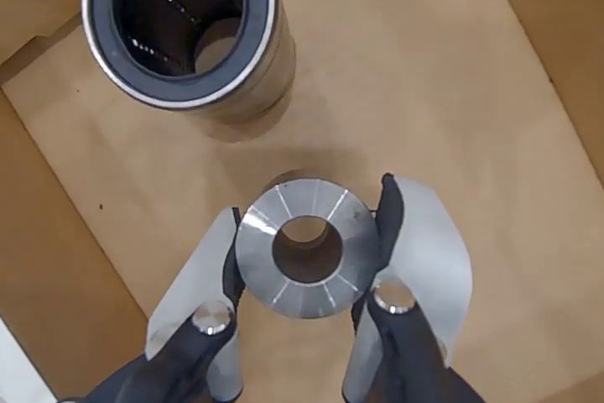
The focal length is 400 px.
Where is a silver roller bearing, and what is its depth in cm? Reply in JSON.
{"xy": [299, 264], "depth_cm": 12.1}
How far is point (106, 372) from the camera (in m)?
0.15
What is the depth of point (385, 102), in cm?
16.2
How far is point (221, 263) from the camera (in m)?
0.10
